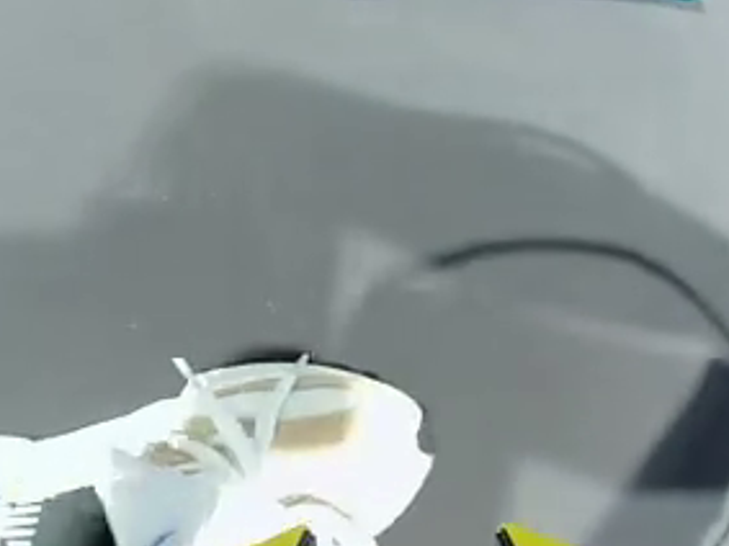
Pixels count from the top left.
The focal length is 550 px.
### Report the depth value at the spot at pixel (x=660, y=88).
[A] 64.1 cm [B] 38.2 cm [C] 13.5 cm [D] 22.7 cm
[B]

### Please determine how far apart the spot at pixel (x=660, y=88) and the spot at pixel (x=99, y=343) are.
[A] 99.6 cm [B] 29.2 cm [C] 66.2 cm [D] 43.9 cm
[D]

### Estimate the camera's range to the shoe at (x=88, y=516).
[A] 46.7 cm [B] 10.4 cm [C] 98.8 cm [D] 22.0 cm
[D]

### distance from the spot at pixel (x=568, y=457) to the shoe at (x=88, y=516)?
[A] 28.2 cm [B] 92.9 cm [C] 15.5 cm [D] 51.1 cm
[A]

### What's the range from the camera to the spot at pixel (x=289, y=289)?
[A] 10.7 cm [B] 14.9 cm [C] 29.2 cm [D] 20.9 cm
[C]

